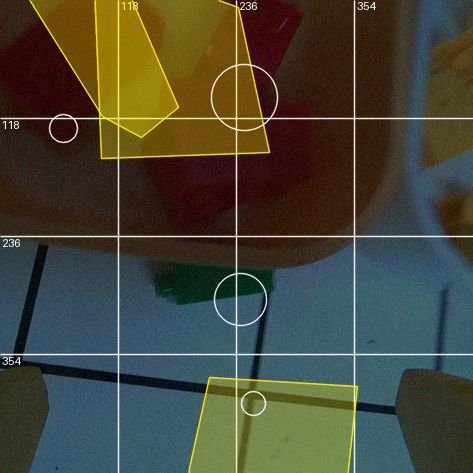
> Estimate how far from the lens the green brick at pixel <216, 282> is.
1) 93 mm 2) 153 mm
2
